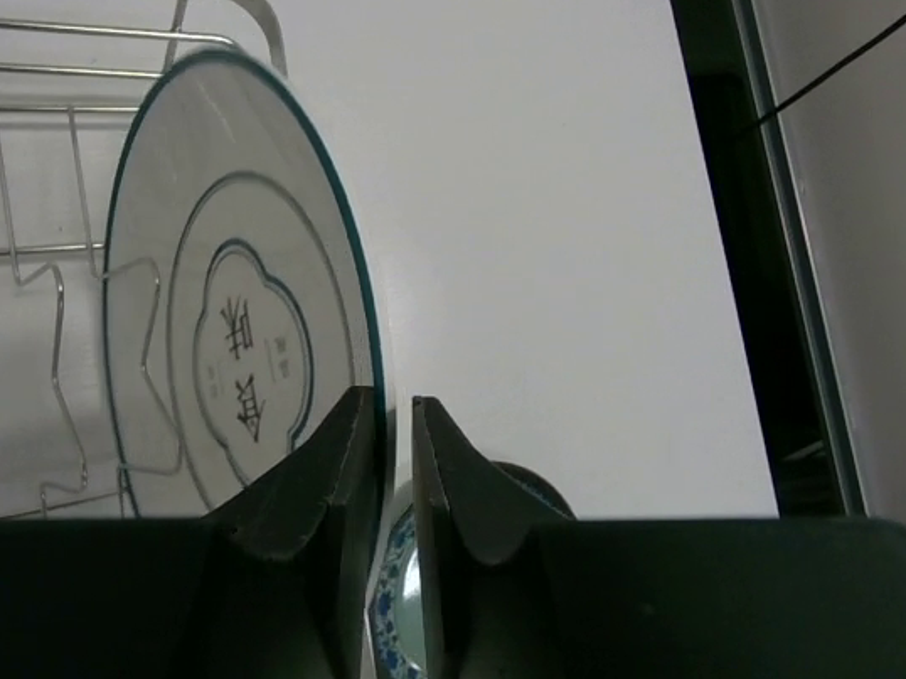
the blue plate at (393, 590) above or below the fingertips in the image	below
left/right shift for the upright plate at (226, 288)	2.0 in to the left
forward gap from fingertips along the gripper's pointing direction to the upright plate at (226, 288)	2.3 in
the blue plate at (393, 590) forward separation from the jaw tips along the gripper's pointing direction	1.6 in
